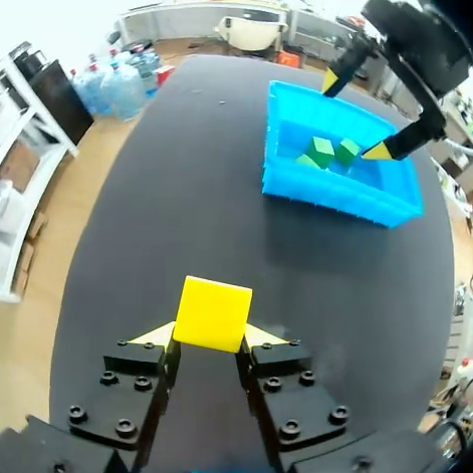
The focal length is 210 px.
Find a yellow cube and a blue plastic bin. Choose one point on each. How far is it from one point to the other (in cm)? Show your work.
Yellow cube: pixel (214, 308), depth ~ 8.8 cm
Blue plastic bin: pixel (377, 191), depth ~ 17.0 cm
Offset in the image plane ~ 20.1 cm
Depth offset = 17.0 - 8.8 = 8.2 cm
Distance = sqrt(offset in the image plane**2 + depth offset**2) = sqrt(20.1**2 + 8.2**2) = 21.7 cm
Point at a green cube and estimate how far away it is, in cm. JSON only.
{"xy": [321, 150], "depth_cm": 22.9}
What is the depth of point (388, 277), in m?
0.215
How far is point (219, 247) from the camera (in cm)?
24.0
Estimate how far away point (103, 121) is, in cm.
131.1
